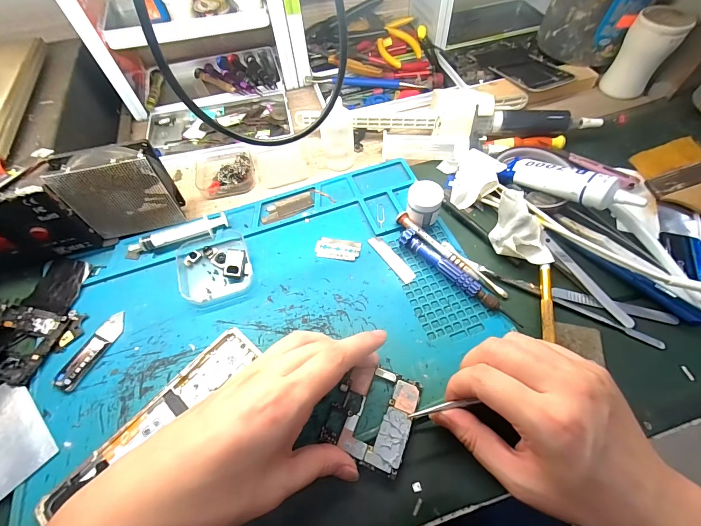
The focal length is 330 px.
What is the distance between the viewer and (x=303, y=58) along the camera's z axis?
1.439ft

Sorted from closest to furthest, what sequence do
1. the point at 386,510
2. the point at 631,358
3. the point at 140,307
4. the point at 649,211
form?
the point at 386,510, the point at 631,358, the point at 140,307, the point at 649,211

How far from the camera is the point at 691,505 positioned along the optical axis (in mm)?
181

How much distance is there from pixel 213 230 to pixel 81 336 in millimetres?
141

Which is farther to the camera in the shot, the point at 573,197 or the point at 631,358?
the point at 573,197

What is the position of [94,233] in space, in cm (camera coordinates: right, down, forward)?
(-24.3, -2.8, 31.7)

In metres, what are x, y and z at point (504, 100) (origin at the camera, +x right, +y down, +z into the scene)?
(0.187, -0.197, 0.405)

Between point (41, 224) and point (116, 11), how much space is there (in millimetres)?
310

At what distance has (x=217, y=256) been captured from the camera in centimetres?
31.5

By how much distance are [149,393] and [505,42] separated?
2.031 ft

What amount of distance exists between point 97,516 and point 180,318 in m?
0.157

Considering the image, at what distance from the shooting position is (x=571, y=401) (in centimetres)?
18.2

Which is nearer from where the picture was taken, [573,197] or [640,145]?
[573,197]

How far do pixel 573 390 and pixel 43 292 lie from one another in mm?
423

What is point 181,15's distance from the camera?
0.384m

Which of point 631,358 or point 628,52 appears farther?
point 628,52

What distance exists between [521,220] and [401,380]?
0.176 metres

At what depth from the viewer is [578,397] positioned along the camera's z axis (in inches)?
7.22

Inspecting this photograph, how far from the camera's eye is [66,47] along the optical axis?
0.367 metres

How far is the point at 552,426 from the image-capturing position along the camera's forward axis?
0.176m

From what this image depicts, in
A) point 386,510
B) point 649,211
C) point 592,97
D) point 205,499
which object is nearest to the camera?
point 205,499

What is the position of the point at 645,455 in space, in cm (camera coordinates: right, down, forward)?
(16.5, 10.8, 18.6)

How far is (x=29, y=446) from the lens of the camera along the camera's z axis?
0.791 ft
